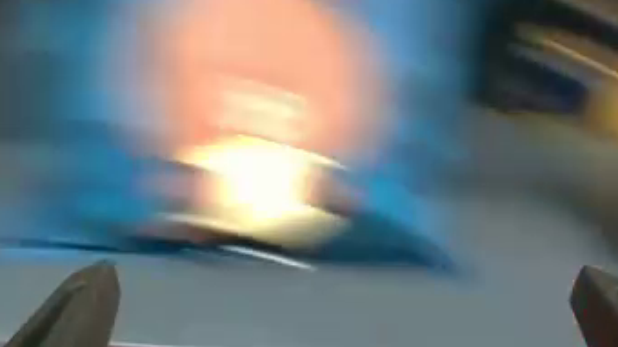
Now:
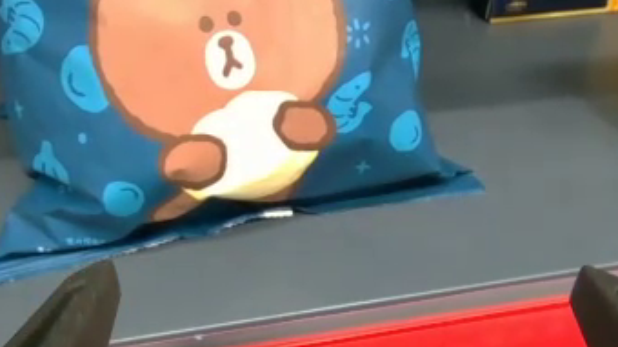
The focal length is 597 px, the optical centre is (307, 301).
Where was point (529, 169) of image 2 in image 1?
[512, 266]
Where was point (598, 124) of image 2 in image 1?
[582, 239]
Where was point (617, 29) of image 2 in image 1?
[614, 156]
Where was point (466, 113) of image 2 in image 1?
[464, 201]
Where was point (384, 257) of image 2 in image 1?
[363, 318]
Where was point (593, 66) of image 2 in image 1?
[587, 184]
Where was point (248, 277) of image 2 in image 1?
[233, 309]
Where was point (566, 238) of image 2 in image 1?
[533, 338]
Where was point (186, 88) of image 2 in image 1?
[217, 124]
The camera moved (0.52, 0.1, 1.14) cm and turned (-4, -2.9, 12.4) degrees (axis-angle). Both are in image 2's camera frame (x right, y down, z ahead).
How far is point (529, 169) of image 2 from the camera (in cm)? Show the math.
In image 1: (512, 266)
Lens distortion: small
With the camera's turn undone = (512, 266) rotated by (4, 2.9, -12.4) degrees = (531, 175)
Parallax in y = 175 - 169 = 6 px, too small to triangulate
Depth by eye ~ 30.2 cm
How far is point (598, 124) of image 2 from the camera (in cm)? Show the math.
In image 1: (582, 239)
Lens distortion: small
With the camera's turn undone = (582, 239) rotated by (4, 2.9, -12.4) degrees = (598, 131)
Parallax in y = 131 - 124 = 7 px, too small to triangulate
Depth by eye ~ 33.6 cm
